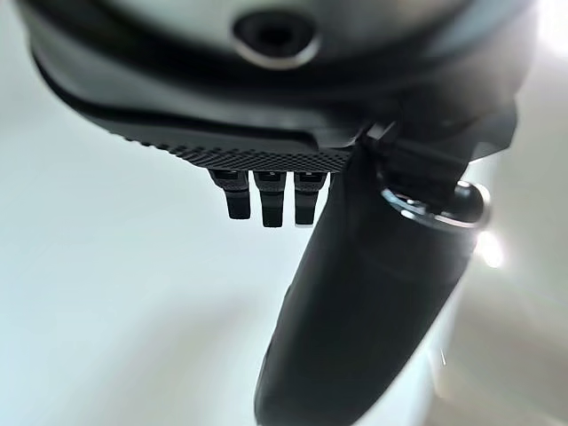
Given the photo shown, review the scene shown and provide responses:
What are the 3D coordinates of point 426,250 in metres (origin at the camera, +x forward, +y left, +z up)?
(0.060, -0.029, -0.006)

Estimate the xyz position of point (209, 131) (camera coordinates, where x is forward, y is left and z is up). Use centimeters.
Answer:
(6.0, 2.0, 2.1)

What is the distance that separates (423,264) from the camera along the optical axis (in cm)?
6.2

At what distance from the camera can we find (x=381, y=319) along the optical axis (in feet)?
0.228

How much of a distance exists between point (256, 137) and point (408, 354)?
0.071 metres

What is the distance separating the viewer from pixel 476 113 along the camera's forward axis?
0.178 feet

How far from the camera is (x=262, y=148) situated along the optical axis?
0.070 metres

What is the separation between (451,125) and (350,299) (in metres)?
0.046

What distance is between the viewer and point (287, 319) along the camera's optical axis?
84 millimetres

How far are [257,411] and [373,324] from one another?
0.066 m

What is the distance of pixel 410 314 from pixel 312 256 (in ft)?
0.094

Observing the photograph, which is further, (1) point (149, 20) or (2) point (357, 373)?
(2) point (357, 373)

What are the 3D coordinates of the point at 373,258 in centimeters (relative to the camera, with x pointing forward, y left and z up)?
(6.3, -1.8, -0.8)

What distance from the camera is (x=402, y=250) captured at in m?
0.061

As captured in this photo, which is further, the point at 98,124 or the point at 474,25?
the point at 98,124

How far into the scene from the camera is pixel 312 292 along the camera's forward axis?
0.074 meters

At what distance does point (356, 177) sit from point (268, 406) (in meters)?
0.087

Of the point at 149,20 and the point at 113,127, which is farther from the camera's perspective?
the point at 113,127

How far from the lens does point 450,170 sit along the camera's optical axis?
6.1cm

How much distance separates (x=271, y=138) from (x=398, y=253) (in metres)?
0.039

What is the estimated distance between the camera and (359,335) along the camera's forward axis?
0.073m
